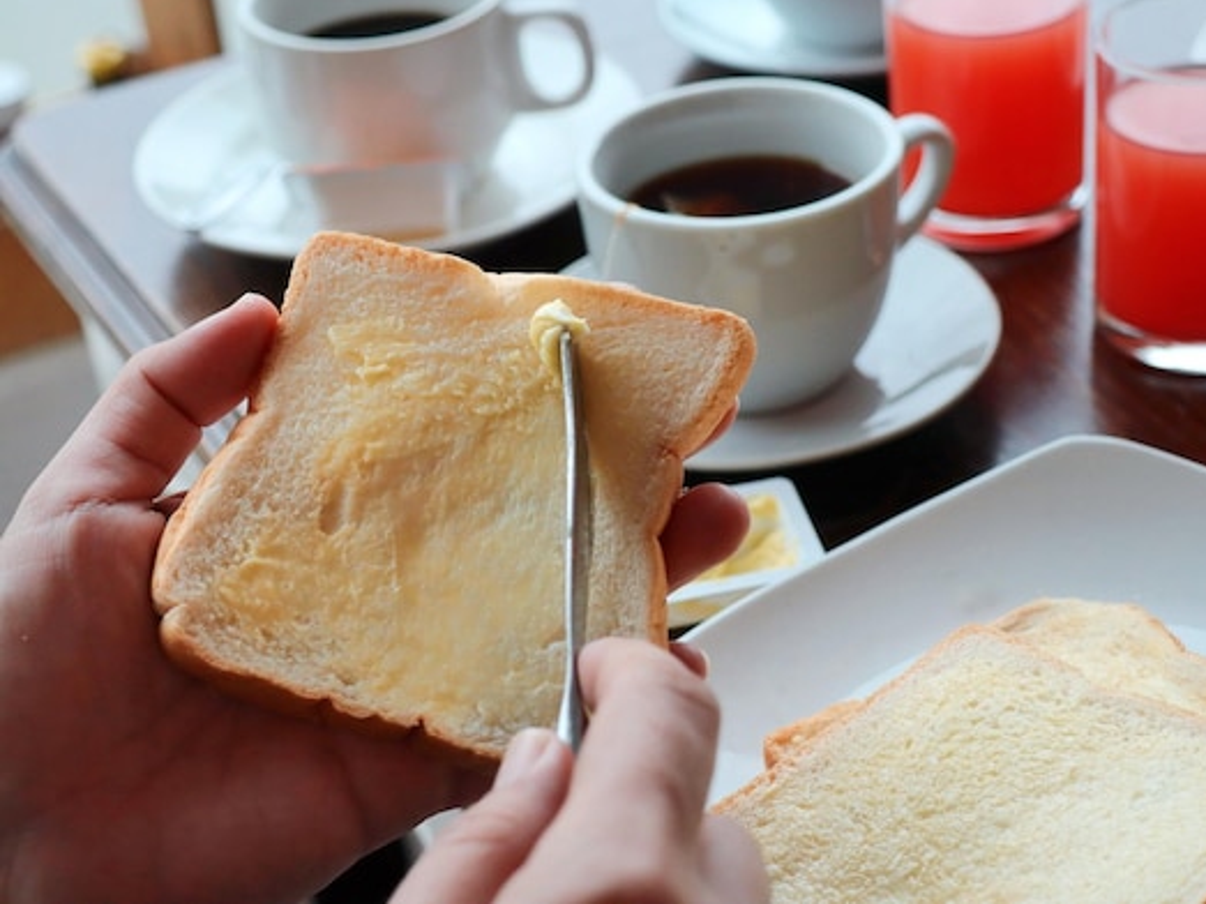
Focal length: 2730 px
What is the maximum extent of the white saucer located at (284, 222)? I'd put the white saucer located at (284, 222) at 159 millimeters.
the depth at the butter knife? About 552 millimeters from the camera.
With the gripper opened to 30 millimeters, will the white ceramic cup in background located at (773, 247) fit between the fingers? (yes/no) No.
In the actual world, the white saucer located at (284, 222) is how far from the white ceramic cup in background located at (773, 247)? Approximately 190 millimeters.
